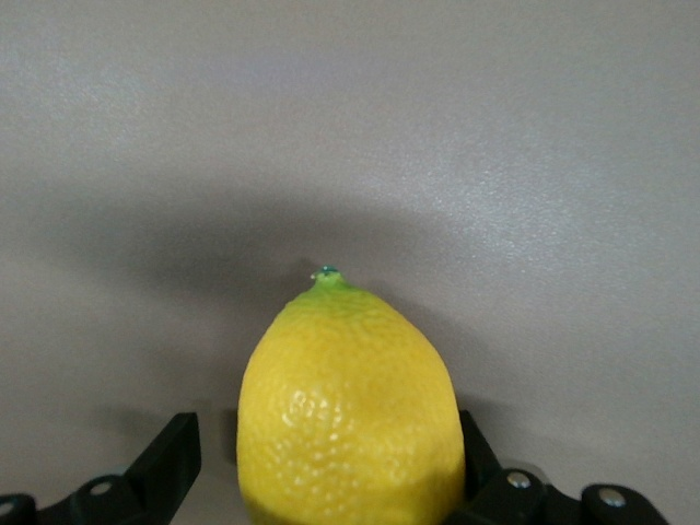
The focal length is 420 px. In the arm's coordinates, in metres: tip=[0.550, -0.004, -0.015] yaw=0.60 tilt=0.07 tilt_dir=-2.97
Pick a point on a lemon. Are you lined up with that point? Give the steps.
Lemon: pixel (351, 431)
Spot straight below the gripper: (324, 418)
Gap right in the picture ≈ 0.015 m
Gap up in the picture ≈ 0.027 m, ignoring height (the point only appears below the landing spot because of the viewpoint)
Picture right, in the arm's axes = (cos(yaw), sin(yaw)) = (cos(0.60), sin(0.60)) = (0.825, 0.565)
Picture up, in the arm's axes = (-sin(yaw), cos(yaw)) = (-0.565, 0.825)
Move = gap right · picture right + gap up · picture up = 0.015 · (0.825, 0.565) + 0.027 · (-0.565, 0.825) = (-0.003, 0.031) m
Target = tip + move = (0.550, -0.004) + (-0.003, 0.031) = (0.547, 0.027) m
Distance to move = √((-0.003)² + 0.031²) = 0.031 m
Lined up (within 0.02 m)? 0.031 ≥ 0.02, so no
